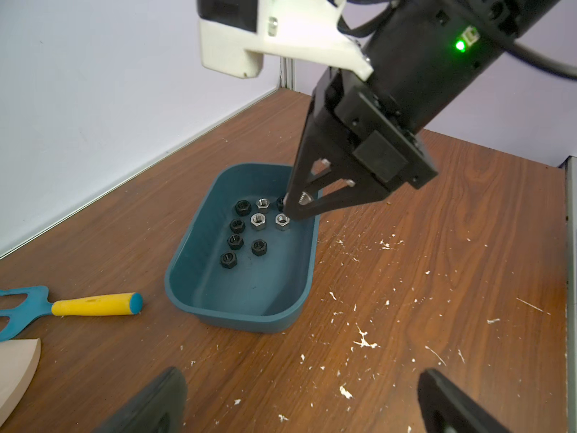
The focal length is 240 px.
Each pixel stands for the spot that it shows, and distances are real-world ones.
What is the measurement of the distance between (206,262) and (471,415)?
0.331 meters

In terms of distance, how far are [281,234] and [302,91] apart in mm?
577

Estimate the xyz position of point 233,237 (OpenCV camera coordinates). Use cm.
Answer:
(-8.3, 3.2, 37.5)

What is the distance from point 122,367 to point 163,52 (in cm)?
51.5

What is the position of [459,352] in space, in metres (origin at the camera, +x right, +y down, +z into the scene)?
(0.198, 0.147, 0.262)

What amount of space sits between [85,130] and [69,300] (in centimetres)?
28.4

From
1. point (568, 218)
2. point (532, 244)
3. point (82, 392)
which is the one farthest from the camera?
point (568, 218)

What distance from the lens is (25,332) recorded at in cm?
30.5

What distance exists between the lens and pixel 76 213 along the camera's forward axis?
17.49 inches

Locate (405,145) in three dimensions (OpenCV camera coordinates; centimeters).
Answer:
(5.8, -3.2, 12.0)

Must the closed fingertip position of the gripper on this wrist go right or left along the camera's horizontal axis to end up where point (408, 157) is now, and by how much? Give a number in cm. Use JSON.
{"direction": "right", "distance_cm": 5.7}

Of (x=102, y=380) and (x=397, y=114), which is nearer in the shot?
(x=397, y=114)

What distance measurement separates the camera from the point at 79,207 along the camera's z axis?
454mm

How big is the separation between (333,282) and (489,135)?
1.643 feet

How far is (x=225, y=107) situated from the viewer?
2.206 feet

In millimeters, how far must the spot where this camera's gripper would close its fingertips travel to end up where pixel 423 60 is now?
142

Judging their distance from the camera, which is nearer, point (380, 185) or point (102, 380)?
point (380, 185)

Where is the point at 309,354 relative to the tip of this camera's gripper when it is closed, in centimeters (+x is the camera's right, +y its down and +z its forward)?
(2.1, 9.1, 17.9)

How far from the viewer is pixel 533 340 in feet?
0.874

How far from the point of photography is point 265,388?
25.0cm

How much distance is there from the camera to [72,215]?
44.1 cm

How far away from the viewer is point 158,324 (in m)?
0.302

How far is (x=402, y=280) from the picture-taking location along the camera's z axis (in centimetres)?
32.4

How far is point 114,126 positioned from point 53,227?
0.637 feet

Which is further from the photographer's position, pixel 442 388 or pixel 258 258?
pixel 258 258

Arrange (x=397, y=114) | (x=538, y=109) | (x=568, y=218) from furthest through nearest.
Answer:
(x=538, y=109) → (x=568, y=218) → (x=397, y=114)

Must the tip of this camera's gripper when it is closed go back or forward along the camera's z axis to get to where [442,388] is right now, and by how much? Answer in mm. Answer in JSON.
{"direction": "back", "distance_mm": 18}
